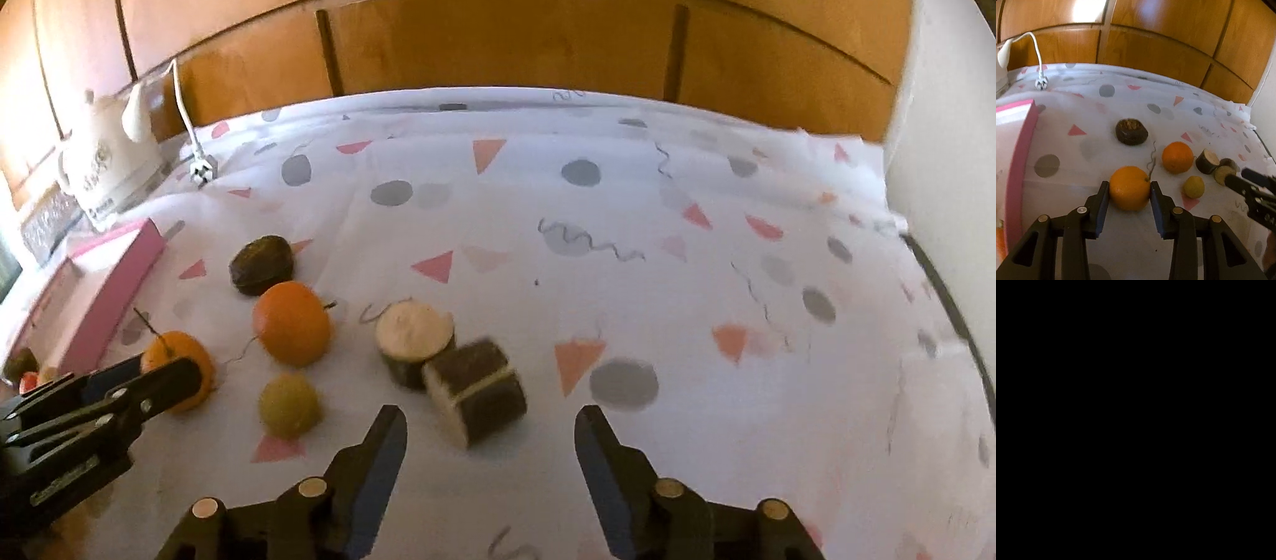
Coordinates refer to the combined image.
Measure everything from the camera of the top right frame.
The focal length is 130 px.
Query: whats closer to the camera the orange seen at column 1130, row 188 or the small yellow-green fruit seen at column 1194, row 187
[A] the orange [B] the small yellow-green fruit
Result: [A]
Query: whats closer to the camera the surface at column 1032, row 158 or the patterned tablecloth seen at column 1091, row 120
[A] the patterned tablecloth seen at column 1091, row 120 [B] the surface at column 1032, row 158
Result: [B]
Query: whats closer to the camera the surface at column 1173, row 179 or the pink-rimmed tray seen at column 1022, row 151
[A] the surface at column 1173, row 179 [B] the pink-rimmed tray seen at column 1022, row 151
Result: [B]
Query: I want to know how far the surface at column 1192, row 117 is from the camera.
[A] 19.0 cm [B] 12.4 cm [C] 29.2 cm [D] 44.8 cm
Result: [C]
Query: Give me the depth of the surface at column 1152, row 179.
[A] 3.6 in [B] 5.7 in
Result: [B]
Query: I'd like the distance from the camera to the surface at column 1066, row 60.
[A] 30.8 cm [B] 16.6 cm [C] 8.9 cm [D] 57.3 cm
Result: [A]
